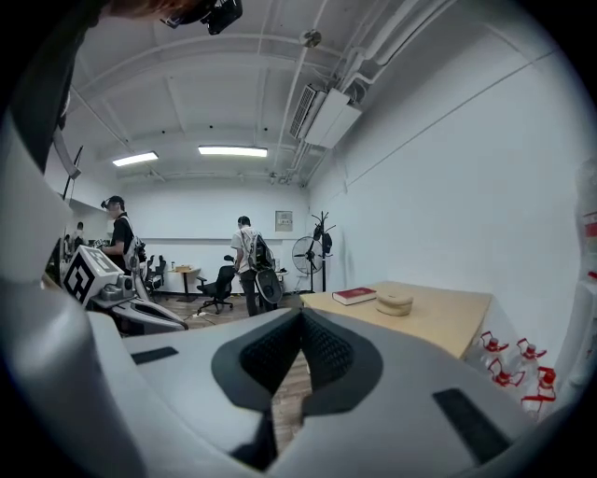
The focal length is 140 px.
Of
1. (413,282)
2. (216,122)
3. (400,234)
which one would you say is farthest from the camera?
(216,122)

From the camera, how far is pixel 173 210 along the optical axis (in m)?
2.813

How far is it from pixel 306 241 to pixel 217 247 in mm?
2147

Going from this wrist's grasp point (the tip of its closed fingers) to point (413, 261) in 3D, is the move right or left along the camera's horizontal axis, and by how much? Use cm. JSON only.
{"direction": "right", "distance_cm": 105.4}

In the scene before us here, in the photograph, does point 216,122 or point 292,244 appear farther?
point 292,244

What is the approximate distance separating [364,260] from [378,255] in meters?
0.260

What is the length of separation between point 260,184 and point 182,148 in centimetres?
204.5

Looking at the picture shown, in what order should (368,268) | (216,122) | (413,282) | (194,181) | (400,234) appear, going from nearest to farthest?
1. (413,282)
2. (400,234)
3. (368,268)
4. (216,122)
5. (194,181)

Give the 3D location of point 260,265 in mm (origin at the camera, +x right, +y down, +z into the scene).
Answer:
(-511, 330, 1731)

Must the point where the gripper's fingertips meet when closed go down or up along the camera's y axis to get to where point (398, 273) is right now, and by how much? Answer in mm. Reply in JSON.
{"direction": "down", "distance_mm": 289}

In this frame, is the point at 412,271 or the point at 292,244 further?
the point at 292,244

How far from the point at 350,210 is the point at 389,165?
2.851 ft

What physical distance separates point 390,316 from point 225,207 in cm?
370.4

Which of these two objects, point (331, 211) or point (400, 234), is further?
point (331, 211)

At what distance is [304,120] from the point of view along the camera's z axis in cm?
163.9

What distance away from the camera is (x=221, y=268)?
6.831ft

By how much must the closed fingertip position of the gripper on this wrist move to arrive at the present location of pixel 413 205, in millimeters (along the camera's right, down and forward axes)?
(1054, -367, 976)

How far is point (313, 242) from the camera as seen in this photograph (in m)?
2.796

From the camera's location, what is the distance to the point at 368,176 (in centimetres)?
164.3

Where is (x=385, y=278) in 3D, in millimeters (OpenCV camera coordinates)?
(950, 437, 1408)

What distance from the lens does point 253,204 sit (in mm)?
3411

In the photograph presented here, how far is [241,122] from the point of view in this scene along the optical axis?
196.7 cm

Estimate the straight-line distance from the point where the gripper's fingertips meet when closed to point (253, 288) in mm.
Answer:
1902

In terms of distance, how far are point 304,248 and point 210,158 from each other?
304.4 centimetres

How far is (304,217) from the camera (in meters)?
3.792

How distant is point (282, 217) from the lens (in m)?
3.611

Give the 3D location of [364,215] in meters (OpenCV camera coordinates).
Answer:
(0.843, -0.326, 1.765)
